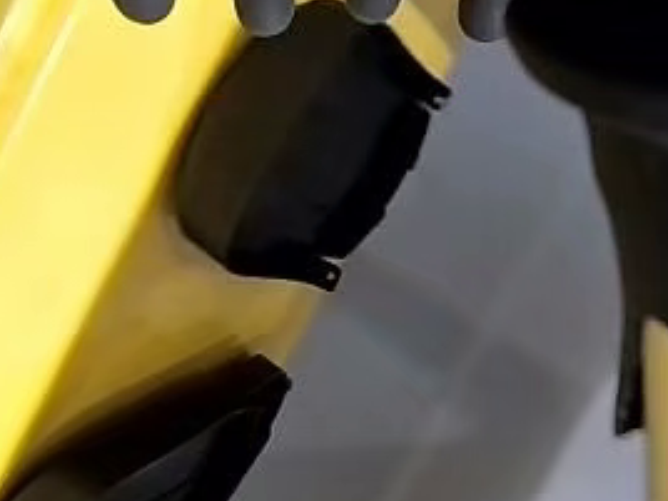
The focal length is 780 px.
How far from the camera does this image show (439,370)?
34.43 inches

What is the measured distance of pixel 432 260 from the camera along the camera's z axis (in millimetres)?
866

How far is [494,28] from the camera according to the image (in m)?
0.198

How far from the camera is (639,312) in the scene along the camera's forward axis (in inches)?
2.89

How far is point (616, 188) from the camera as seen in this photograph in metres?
0.068

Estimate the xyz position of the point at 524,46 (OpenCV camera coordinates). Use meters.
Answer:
(0.017, -0.018, 0.068)

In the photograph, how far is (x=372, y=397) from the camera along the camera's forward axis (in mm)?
888

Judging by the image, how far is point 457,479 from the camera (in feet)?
2.894

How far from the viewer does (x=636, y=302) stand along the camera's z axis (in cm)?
7.3

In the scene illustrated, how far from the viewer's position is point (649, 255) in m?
0.068
